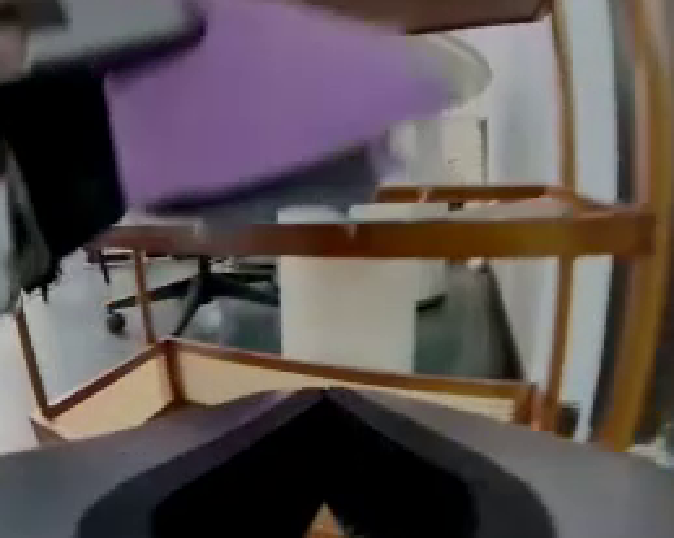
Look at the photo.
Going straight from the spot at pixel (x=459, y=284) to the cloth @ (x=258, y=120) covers 1.50 m.
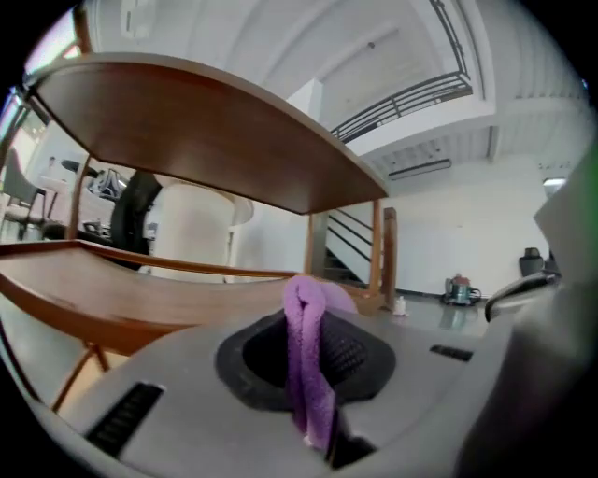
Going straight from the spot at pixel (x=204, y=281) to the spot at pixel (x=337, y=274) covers 1.50 m.
